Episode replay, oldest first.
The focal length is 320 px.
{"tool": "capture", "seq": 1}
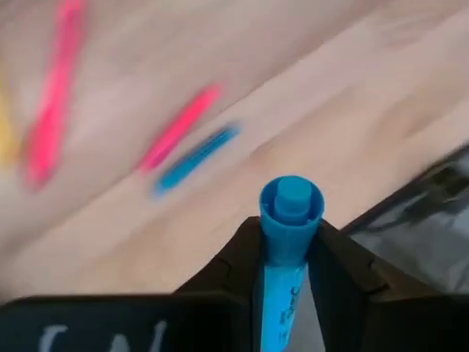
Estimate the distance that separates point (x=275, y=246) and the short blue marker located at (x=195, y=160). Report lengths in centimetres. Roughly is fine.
19
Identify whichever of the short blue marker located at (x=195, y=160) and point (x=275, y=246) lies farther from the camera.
short blue marker located at (x=195, y=160)
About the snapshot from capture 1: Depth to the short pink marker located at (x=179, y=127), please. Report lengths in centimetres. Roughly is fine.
25
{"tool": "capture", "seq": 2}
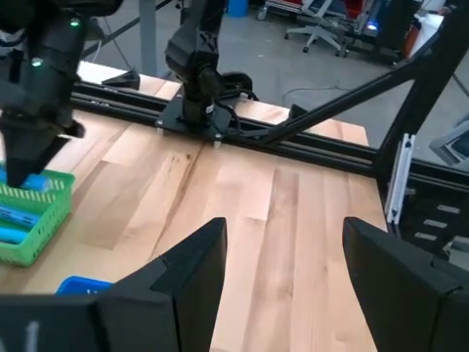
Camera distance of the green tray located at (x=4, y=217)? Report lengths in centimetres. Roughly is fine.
40
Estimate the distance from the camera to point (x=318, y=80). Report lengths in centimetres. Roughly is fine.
296
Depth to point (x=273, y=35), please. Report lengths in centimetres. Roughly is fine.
369
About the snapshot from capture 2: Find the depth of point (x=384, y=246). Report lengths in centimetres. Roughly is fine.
8
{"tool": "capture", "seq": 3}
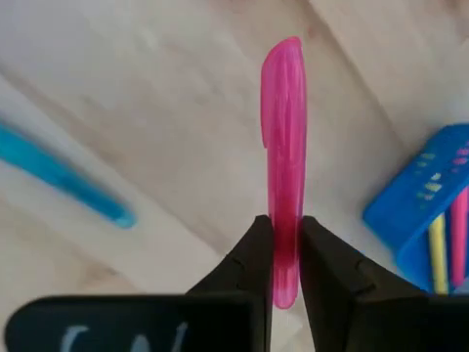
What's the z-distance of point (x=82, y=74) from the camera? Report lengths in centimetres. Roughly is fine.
15
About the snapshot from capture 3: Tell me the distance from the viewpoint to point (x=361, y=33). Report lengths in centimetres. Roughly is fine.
18
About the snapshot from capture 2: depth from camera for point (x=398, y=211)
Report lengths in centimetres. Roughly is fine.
51
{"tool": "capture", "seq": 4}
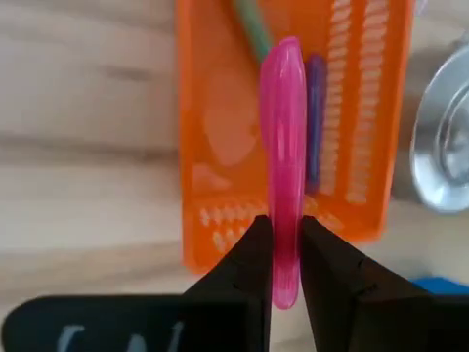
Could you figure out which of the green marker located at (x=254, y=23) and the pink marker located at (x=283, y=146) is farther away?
green marker
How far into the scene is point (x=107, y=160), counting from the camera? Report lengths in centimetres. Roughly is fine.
17
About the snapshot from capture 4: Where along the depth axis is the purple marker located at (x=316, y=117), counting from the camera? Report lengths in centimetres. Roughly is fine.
19
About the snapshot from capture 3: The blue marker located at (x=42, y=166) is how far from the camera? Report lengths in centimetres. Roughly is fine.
16
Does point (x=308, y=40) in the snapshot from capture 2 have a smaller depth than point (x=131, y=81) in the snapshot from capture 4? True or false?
false
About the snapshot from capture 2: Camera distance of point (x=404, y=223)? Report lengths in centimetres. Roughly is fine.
62
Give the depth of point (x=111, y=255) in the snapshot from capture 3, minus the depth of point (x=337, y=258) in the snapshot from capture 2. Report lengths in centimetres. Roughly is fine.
-25
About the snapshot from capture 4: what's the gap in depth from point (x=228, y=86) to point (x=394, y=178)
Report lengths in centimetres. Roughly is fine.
5
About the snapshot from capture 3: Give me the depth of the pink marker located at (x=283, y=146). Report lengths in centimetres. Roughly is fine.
10
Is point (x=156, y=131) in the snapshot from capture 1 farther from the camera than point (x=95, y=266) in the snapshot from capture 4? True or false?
true
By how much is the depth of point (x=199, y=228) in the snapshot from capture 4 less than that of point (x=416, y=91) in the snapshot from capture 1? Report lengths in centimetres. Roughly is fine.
14
